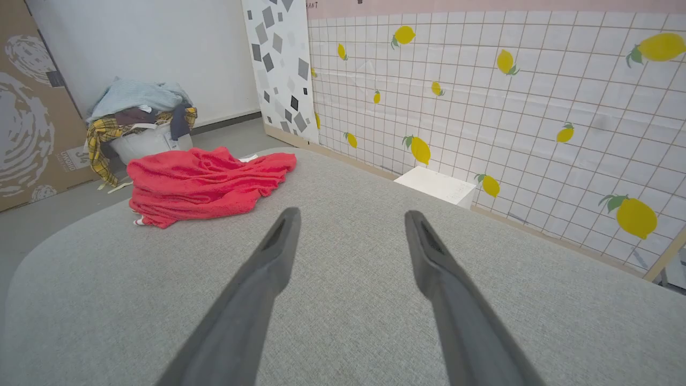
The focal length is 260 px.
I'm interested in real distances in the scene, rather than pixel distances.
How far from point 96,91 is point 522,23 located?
1927 mm

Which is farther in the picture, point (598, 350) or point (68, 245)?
point (68, 245)

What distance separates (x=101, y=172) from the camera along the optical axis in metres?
1.229

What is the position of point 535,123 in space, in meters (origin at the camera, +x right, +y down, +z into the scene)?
(0.498, -0.178, 0.675)

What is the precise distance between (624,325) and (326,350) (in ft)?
0.859

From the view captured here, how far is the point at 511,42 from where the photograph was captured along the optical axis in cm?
64.4

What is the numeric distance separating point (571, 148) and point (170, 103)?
1.577m

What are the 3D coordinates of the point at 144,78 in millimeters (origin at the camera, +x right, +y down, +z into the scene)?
(-1161, -669, 1516)

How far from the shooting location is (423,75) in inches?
33.14

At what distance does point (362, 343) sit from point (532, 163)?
0.741m

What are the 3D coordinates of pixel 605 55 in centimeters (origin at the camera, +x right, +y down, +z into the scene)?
(55.8, -29.0, 53.4)

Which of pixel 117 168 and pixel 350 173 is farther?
pixel 117 168

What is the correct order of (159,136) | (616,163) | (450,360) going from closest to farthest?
(450,360) → (616,163) → (159,136)

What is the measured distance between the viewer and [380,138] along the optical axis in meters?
1.071

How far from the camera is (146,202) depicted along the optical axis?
1.201 ft

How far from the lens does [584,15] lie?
0.532 metres

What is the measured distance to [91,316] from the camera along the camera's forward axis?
251 millimetres

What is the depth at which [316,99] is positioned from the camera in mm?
1250

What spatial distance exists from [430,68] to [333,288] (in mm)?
783

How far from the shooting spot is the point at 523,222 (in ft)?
2.607

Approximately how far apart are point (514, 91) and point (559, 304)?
2.056 ft

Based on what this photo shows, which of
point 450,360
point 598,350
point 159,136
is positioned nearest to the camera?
point 450,360

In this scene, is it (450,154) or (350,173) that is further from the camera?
(450,154)
